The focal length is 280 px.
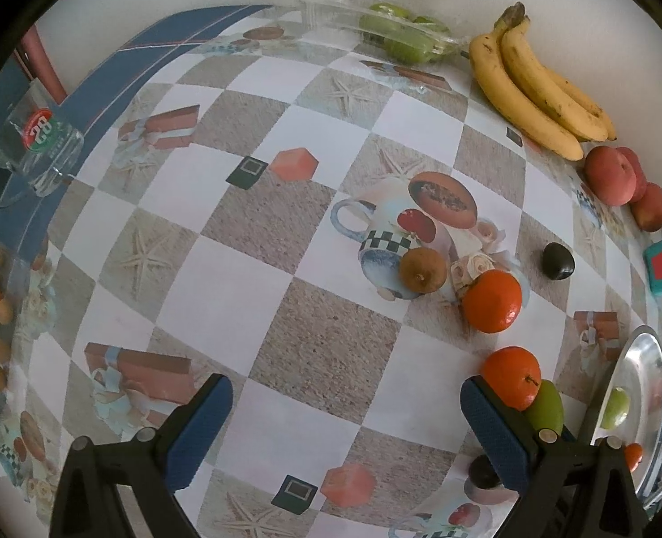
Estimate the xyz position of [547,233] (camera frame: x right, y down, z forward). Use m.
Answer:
(0.177, -0.035, 0.175)

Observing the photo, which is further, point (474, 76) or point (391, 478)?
point (474, 76)

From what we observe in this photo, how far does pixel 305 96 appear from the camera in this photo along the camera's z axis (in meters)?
0.193

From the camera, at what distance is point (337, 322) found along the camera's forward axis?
0.147m

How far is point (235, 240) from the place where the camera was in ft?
0.517

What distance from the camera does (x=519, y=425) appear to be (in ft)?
0.206

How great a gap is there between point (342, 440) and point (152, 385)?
4.61 inches

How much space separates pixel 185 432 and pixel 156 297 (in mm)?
105

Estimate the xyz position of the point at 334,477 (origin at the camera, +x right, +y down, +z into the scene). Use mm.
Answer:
(0, 115, 121)

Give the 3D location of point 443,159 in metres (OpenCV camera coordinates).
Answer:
(0.083, -0.084, 0.185)

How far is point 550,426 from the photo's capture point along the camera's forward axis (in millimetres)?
104

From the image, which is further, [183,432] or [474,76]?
[474,76]

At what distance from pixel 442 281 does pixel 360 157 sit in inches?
4.00

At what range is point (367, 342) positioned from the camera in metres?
0.145

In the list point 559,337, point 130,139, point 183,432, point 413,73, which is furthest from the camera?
point 413,73

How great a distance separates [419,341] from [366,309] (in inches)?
1.41

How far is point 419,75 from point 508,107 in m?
0.095

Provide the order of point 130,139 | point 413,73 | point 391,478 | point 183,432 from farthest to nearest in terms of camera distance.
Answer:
point 413,73
point 130,139
point 391,478
point 183,432

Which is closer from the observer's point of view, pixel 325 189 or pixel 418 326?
pixel 418 326

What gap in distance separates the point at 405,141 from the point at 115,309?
23.5cm

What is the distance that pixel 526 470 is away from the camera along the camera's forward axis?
46mm

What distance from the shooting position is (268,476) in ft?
0.390

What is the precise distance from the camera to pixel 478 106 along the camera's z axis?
21.4 centimetres
